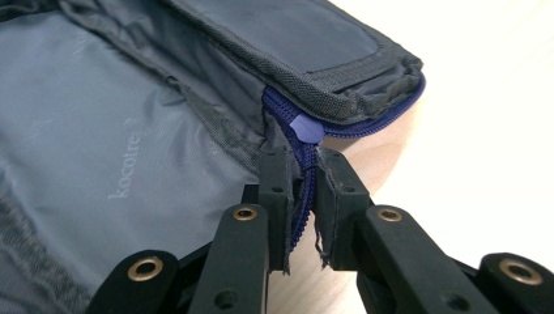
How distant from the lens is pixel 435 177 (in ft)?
0.473

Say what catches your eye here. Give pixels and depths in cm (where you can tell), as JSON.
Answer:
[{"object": "purple zipper tape", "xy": [301, 209]}, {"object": "purple slider", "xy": [307, 128], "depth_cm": 10.7}]

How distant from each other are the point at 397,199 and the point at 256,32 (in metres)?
0.109

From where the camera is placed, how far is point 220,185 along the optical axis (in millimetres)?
119

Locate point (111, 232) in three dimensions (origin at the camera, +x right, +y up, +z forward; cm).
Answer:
(-6.1, -2.8, 10.4)

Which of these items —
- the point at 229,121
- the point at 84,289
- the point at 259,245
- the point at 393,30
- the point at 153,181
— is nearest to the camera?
the point at 259,245

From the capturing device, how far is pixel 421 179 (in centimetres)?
14.3

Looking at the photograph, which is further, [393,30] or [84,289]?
[393,30]

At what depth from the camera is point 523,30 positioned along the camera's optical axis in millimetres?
201

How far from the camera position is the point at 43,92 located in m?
0.156

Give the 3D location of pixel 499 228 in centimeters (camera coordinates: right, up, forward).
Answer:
(10.5, -3.4, 13.3)

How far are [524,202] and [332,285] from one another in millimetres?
106

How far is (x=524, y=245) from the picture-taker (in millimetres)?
130

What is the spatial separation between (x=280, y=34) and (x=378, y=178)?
88 millimetres

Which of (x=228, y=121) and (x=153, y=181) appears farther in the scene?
(x=228, y=121)

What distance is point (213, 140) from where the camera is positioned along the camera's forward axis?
0.135 metres

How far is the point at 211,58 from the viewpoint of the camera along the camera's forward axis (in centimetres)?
14.7

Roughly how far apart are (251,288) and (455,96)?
0.174 metres
